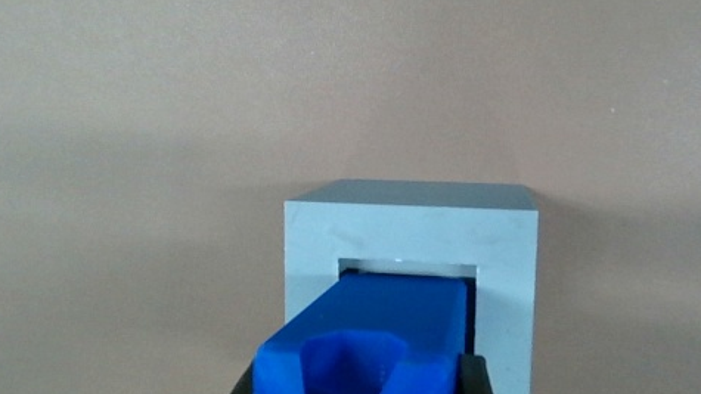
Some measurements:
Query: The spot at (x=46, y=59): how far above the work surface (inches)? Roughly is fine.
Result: Its height is 0 in.
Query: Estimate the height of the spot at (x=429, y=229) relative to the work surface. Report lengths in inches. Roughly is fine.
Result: Its height is 3 in.
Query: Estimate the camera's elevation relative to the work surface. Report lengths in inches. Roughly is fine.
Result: The camera is at 11 in.
